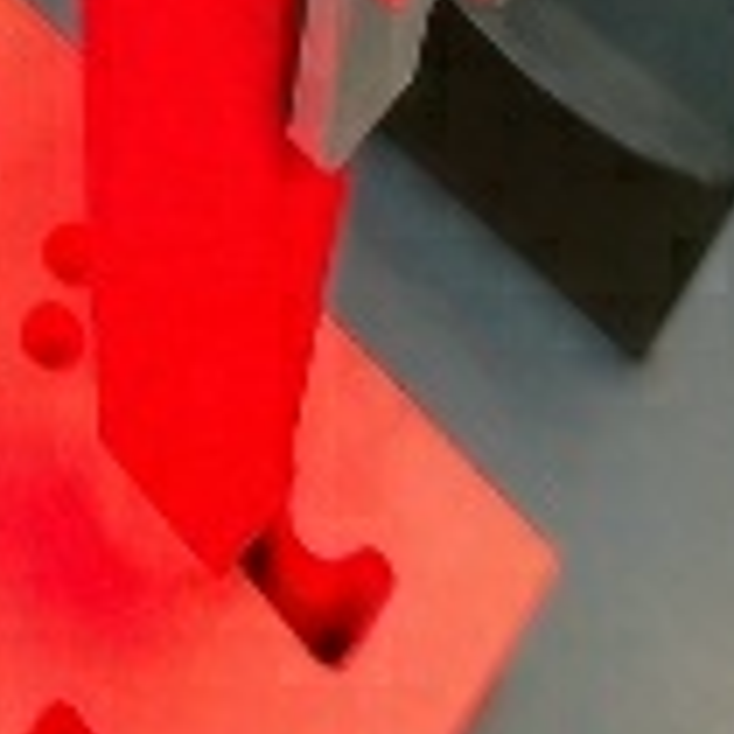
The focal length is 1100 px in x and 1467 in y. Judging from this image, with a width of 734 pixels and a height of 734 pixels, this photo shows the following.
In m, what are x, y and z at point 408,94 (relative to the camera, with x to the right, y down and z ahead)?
(0.013, -0.068, 0.367)

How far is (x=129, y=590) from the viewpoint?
0.26 meters

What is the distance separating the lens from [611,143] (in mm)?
326

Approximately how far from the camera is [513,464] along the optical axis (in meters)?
0.35

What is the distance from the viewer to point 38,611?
252mm

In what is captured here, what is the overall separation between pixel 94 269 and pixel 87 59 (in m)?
0.04

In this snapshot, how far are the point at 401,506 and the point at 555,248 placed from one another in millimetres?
111

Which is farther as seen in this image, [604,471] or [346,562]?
[604,471]

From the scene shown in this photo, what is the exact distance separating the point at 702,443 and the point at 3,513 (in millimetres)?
214

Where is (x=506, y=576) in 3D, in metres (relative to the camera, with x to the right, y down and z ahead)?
(0.032, 0.037, 0.280)

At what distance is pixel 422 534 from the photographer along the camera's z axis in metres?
0.28

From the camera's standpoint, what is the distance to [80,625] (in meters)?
0.25

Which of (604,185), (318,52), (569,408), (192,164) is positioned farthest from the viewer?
(569,408)

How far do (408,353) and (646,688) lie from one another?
96 mm

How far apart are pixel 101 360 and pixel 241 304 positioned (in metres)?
0.05

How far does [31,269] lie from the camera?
0.929 feet

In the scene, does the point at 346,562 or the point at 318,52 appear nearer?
the point at 318,52

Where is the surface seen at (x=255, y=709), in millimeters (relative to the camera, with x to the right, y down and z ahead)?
(-26, 58, 255)

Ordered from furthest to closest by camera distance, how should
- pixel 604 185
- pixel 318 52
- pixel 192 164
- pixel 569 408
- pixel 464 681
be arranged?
pixel 569 408 → pixel 604 185 → pixel 464 681 → pixel 192 164 → pixel 318 52

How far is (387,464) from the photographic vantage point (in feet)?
0.93

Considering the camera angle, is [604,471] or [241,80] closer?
[241,80]

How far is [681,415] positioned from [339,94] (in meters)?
0.26

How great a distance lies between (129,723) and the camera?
24.8cm
